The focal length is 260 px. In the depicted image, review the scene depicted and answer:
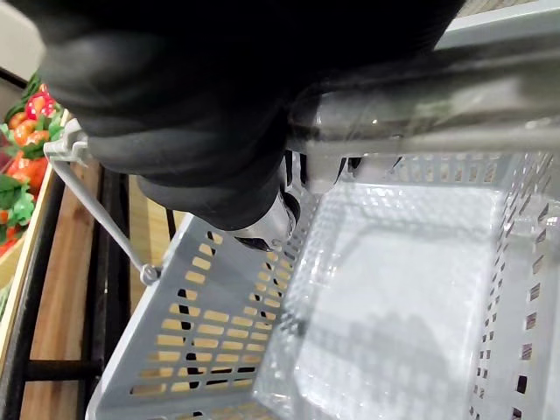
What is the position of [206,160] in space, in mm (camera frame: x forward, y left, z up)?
(55, 14, 12)

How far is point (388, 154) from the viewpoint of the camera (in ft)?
0.212

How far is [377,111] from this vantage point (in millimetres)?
58

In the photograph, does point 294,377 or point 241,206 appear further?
point 294,377

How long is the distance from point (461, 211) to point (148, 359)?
339mm

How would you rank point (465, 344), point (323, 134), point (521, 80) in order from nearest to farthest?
point (521, 80), point (323, 134), point (465, 344)

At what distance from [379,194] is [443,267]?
113 millimetres

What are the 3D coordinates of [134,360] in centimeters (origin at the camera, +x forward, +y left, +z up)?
(21.5, 11.3, -11.4)

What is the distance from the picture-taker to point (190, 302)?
0.244 m

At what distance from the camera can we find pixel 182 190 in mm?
65

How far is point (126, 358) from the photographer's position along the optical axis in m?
0.210

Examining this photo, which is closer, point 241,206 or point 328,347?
point 241,206

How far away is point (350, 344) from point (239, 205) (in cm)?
28.4

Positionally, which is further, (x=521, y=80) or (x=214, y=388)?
(x=214, y=388)

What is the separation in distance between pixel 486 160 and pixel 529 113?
288 millimetres

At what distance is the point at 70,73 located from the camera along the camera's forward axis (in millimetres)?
43

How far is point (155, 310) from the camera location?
220mm

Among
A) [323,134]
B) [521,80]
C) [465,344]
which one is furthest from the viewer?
[465,344]

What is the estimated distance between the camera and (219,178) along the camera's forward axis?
0.200ft

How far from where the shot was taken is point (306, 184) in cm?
10.9

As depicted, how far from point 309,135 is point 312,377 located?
0.307 meters

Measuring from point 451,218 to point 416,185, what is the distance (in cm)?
5.5

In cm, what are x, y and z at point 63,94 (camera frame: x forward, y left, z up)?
(4.7, 3.8, 2.3)
